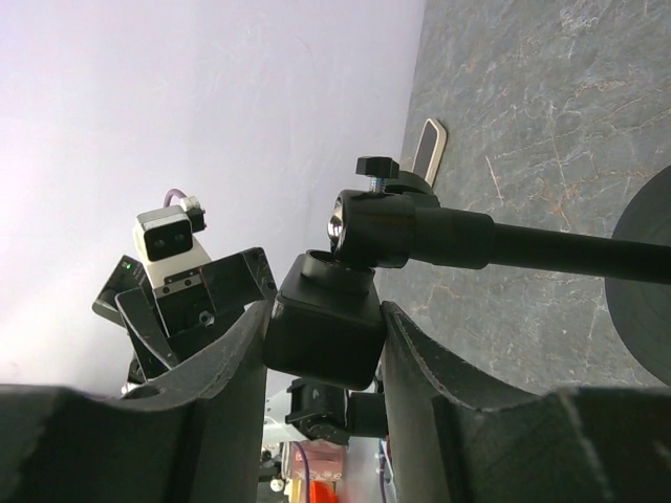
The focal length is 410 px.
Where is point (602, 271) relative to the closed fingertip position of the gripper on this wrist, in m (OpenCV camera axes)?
(0.109, -0.013, 0.013)

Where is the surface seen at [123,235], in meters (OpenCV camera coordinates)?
(-0.418, -0.034, 0.809)

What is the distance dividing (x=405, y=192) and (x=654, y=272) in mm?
106

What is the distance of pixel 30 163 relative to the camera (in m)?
0.762

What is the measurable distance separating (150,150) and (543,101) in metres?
0.688

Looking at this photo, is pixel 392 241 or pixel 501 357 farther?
pixel 501 357

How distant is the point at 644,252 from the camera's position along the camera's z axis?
16.3 centimetres

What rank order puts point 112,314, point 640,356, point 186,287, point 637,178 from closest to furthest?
point 640,356
point 637,178
point 186,287
point 112,314

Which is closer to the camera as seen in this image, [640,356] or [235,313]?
[640,356]

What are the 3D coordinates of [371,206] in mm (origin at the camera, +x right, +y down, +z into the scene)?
(13, -16, 141)

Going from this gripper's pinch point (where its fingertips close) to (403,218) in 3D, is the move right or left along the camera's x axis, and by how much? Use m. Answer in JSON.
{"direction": "right", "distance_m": 0.026}

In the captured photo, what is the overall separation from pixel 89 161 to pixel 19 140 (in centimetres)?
12.6

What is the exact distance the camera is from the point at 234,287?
382mm

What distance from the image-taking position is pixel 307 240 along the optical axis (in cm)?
84.6

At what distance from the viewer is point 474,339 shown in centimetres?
39.6

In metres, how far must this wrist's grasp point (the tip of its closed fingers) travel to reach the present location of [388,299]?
0.592

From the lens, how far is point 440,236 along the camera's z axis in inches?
5.71

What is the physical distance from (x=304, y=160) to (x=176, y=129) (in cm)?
24.7

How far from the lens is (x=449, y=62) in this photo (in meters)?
0.550

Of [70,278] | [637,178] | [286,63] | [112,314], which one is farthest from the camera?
[70,278]

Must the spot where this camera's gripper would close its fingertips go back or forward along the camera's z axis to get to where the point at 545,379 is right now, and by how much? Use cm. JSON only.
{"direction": "forward", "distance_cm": 13.9}

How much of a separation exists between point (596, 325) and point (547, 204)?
0.099m

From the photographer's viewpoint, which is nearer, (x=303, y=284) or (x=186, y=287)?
(x=303, y=284)

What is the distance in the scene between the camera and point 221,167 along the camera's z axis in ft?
2.605

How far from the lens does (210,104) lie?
2.506 feet

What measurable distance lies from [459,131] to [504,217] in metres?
0.169

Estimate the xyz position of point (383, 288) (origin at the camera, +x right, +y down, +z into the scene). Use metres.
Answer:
(0.093, 0.068, 0.772)
